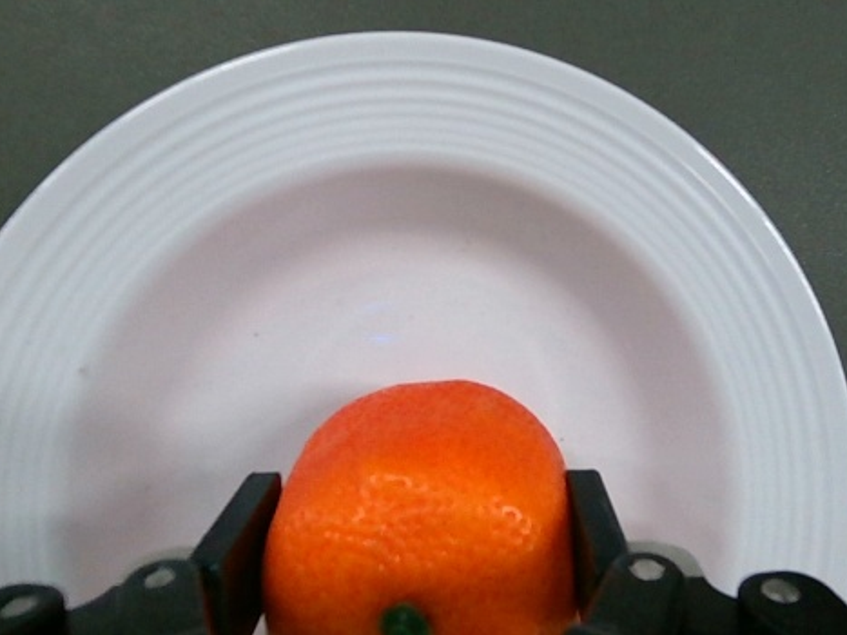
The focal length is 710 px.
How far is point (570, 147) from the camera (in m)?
0.17
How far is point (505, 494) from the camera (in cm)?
12.9
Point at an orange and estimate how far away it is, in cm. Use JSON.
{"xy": [414, 537], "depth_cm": 12.2}
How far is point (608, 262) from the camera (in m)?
0.18
